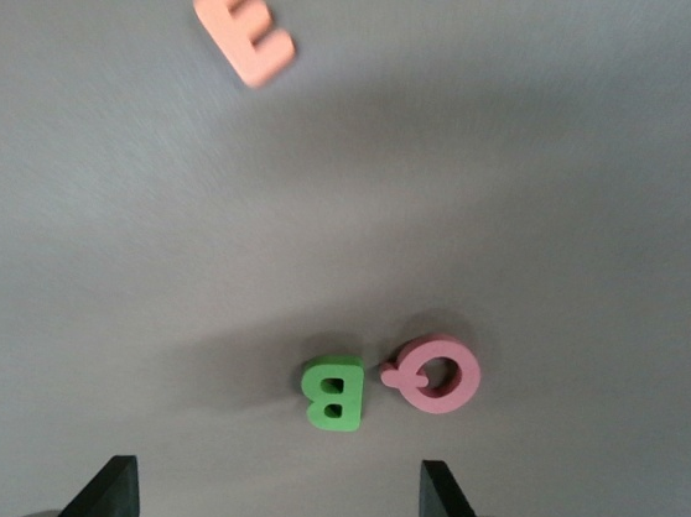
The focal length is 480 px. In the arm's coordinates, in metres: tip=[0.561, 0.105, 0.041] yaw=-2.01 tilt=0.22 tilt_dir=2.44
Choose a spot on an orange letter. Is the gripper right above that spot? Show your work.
Orange letter: pixel (235, 24)
Going straight down, the gripper lands at: (292, 412)
Gap right in the image ≈ -0.014 m
Gap up in the image ≈ 0.149 m
Image right, in the arm's axes = (cos(yaw), sin(yaw)) = (cos(-2.01), sin(-2.01)) = (-0.425, -0.905)
Image up, in the arm's axes = (-sin(yaw), cos(yaw)) = (0.905, -0.425)
Move = gap right * image right + gap up * image up = -0.014 * (-0.425, -0.905) + 0.149 * (0.905, -0.425) = (0.141, -0.051) m
New position = tip + move = (0.561, 0.105) + (0.141, -0.051) = (0.702, 0.054) m
Length of the move = sqrt(0.141^2 + (-0.051)^2) = 0.150 m
Lined up (within 0.02 m)? 0.150 >= 0.02, so no
